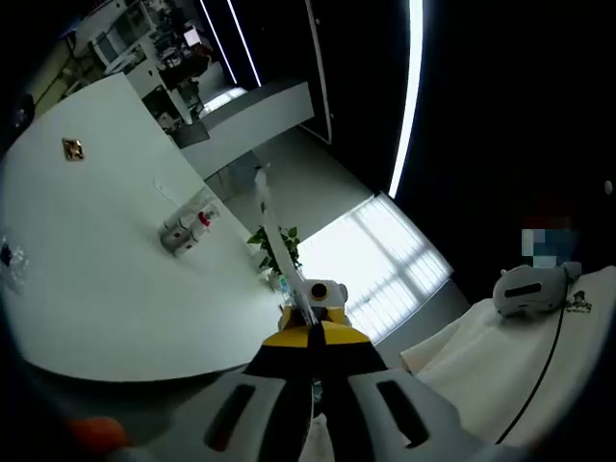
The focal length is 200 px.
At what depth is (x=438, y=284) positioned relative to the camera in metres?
2.35

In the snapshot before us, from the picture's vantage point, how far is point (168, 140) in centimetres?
87.2

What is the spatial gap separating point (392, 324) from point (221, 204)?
2.36 m

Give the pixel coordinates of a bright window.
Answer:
[380,266]

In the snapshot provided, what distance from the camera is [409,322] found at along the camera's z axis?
2.19 metres

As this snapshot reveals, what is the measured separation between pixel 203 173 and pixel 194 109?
5.015ft

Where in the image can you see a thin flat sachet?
[289, 280]

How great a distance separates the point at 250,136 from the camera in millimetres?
2846

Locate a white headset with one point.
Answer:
(530, 286)

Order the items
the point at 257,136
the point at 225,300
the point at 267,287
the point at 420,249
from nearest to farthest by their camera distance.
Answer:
the point at 225,300 → the point at 267,287 → the point at 420,249 → the point at 257,136

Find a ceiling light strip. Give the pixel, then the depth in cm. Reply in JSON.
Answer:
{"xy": [409, 96], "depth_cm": 137.3}

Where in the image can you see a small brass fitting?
(72, 150)

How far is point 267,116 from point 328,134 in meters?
1.22

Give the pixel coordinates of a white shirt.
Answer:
(510, 367)

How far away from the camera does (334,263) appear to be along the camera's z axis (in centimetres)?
274.8

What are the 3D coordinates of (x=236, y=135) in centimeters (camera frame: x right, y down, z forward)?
(-114.2, -145.7, 269.8)

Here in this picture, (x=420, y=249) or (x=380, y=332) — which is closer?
(x=380, y=332)

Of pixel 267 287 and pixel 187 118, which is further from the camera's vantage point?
pixel 187 118

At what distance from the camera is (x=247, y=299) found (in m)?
0.79

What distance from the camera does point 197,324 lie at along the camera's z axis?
0.38 m

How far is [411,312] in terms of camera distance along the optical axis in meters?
2.28

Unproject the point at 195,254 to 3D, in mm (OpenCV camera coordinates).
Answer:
(-380, 77, 590)

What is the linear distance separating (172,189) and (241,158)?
3275 mm
